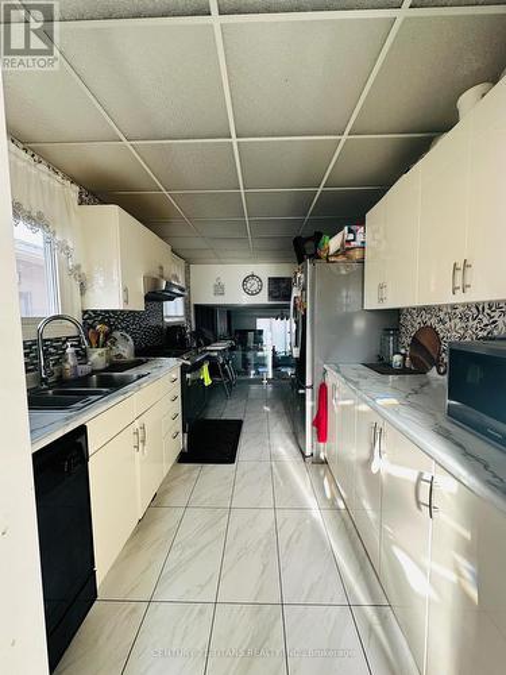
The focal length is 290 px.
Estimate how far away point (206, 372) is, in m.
3.43
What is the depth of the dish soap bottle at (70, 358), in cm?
192.7
